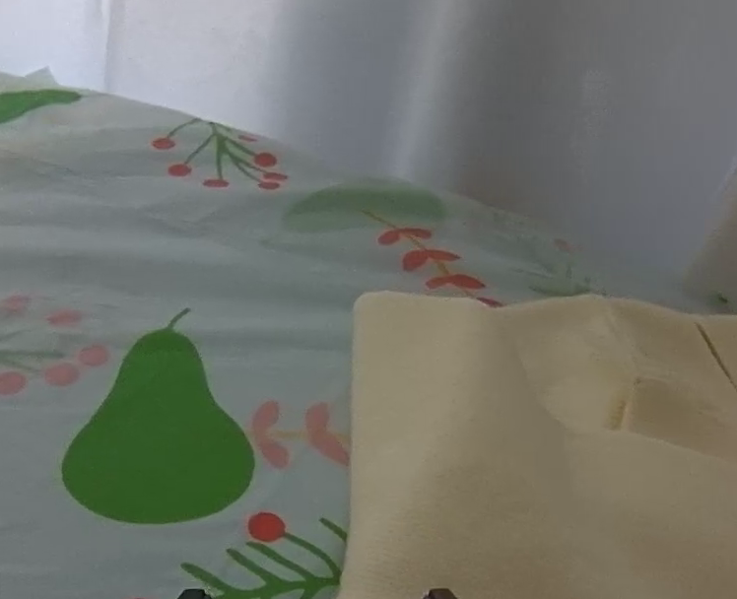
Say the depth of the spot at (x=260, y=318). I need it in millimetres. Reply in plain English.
From where the picture was taken, the spot at (x=260, y=318) is about 283 millimetres away.
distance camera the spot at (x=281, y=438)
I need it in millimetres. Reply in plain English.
From where the picture was taken, the spot at (x=281, y=438) is about 233 millimetres away.
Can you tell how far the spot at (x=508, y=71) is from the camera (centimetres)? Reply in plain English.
In this image, the depth of the spot at (x=508, y=71) is roughly 38.0 centimetres.
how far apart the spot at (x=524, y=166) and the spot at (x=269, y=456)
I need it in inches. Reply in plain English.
A string stretched from the spot at (x=524, y=166) to the spot at (x=269, y=456) would measure 9.8 inches.
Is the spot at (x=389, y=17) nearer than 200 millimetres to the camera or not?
No
